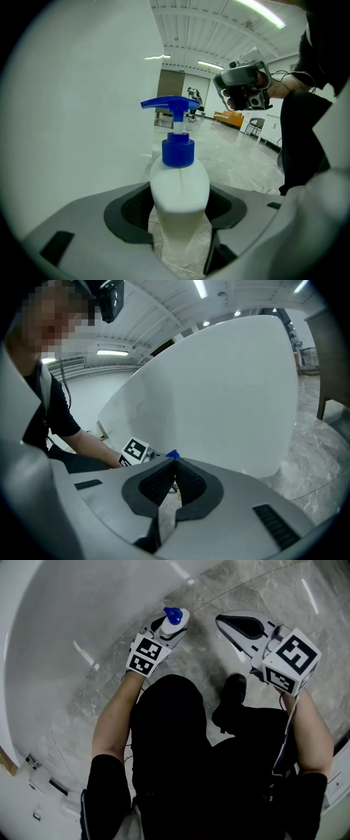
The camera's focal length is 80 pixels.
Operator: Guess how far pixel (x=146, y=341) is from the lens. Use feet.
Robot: About 8.7 ft.
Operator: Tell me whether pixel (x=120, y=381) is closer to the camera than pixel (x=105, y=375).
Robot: No.
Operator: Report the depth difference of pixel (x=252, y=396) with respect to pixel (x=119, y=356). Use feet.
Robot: About -8.2 ft.
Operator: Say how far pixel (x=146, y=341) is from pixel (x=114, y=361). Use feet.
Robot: About 5.5 ft.
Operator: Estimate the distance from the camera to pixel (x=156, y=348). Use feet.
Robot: About 9.9 ft.
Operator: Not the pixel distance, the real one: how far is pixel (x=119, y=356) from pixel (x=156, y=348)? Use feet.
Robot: About 5.5 ft.
